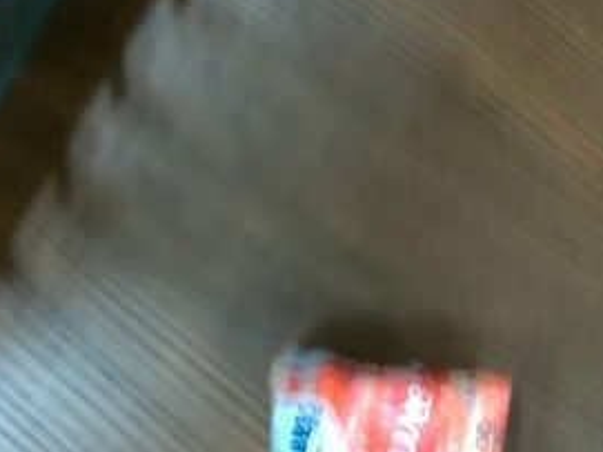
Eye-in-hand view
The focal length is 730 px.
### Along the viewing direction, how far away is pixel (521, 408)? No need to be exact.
approx. 23 cm

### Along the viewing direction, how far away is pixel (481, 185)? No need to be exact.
approx. 23 cm

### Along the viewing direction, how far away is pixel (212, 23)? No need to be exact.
approx. 24 cm

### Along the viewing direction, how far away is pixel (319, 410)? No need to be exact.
approx. 21 cm

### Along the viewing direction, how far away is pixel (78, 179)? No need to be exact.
approx. 26 cm

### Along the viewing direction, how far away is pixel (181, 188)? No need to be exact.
approx. 25 cm

